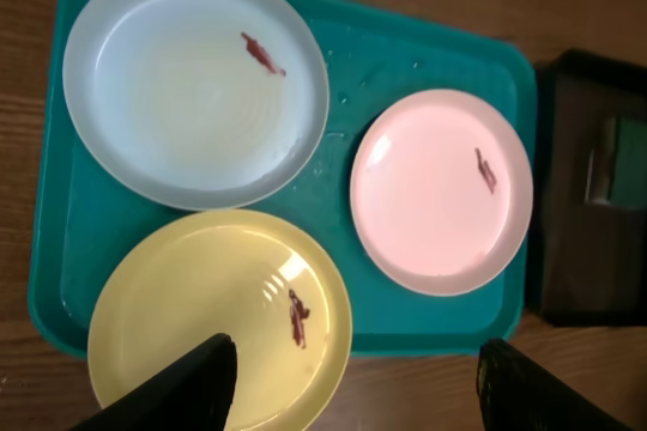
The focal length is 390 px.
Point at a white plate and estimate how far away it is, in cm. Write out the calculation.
Position in the image: (200, 121)
Endpoints: (67, 104), (327, 104)
Span in pixels = 327 - 67 = 260 px
Physical span ≈ 18.3 cm
Distance from the camera = focal length × physical span / span in pixels = 390 × 18.3 / 260 = 27.4 cm
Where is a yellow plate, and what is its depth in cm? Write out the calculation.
Position in the image: (203, 281)
Endpoints: (101, 294), (349, 340)
Span in pixels = √((349 - 101)² + (340 - 294)²) = 252 px
Physical span ≈ 18.5 cm
Distance from the camera = focal length × physical span / span in pixels = 390 × 18.5 / 252 = 28.6 cm
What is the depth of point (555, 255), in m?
0.416
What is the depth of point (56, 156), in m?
0.272
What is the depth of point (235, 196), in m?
0.306
